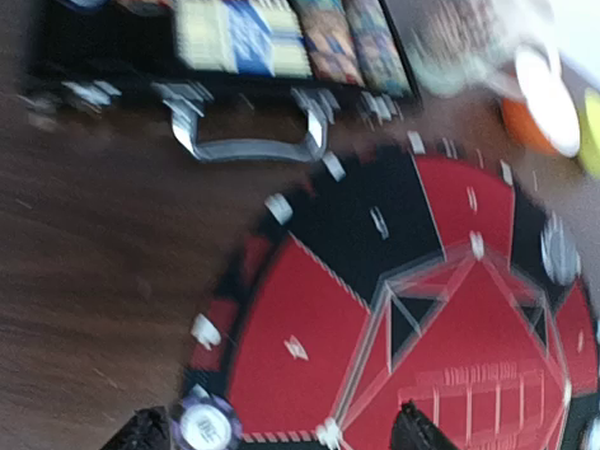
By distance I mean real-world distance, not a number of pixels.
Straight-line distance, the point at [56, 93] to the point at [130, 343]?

6.0 inches

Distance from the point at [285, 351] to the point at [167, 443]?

6.6 inches

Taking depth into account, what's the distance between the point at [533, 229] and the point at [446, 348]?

7.3 inches

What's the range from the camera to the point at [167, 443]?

3.7 inches

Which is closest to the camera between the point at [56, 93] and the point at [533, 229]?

the point at [56, 93]

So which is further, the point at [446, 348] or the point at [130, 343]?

the point at [446, 348]

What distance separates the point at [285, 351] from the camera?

10.1 inches

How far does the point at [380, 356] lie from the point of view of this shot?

11.3 inches

